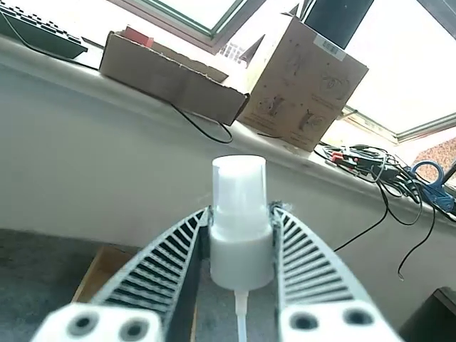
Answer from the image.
300 millimeters wide hole, the cardboard box at column 303, row 78 pass or not
(yes/no)
=> Yes.
Depth to the cardboard box at column 303, row 78, please. Answer in millimetres.
=> 540 millimeters.
